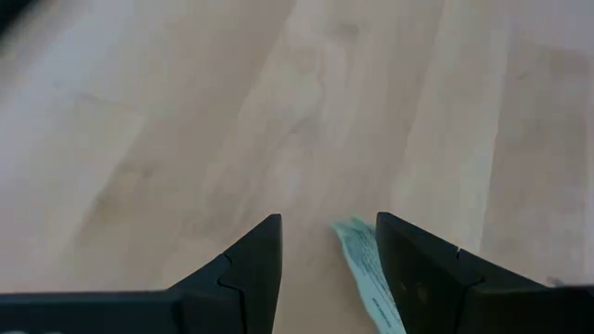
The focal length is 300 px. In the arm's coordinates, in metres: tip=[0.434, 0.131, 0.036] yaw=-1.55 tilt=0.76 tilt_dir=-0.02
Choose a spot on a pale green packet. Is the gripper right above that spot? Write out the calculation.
Pale green packet: at (367, 270)
Going straight down, the gripper lands at: (317, 243)
Offset right in the picture ≈ 0.023 m
Offset up in the picture ≈ -0.013 m
Picture right, in the arm's axes = (cos(yaw), sin(yaw)) = (cos(-1.55), sin(-1.55)) = (0.021, -1.000)
Picture up, in the arm's axes = (-sin(yaw), cos(yaw)) = (1.000, 0.021)
Move = offset right * picture right + offset up * picture up = 0.023 * (0.021, -1.000) + (-0.013) * (1.000, 0.021) = (-0.013, -0.023) m
New position = tip + move = (0.434, 0.131) + (-0.013, -0.023) = (0.421, 0.108) m
Distance to move = sqrt((-0.013)^2 + (-0.023)^2) = 0.026 m
Lined up (within 0.02 m)? 0.026 >= 0.02, so no
